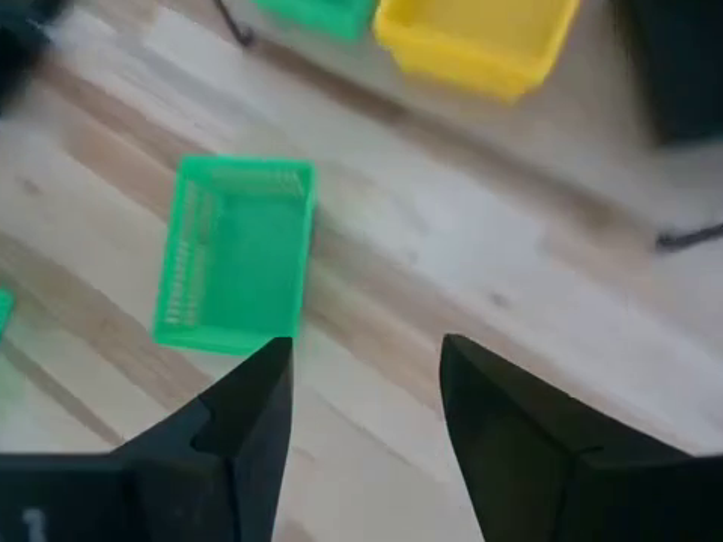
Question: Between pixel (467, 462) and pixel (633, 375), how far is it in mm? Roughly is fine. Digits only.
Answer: 342

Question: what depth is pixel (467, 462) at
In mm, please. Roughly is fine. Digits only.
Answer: 92

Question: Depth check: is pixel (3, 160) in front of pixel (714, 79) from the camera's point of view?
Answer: no

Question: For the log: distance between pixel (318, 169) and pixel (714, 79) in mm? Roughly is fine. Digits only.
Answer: 290

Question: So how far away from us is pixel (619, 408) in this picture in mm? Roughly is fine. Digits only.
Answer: 376

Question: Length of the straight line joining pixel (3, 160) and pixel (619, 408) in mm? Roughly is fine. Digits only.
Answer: 587

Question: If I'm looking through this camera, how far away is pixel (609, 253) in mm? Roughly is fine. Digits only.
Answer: 389

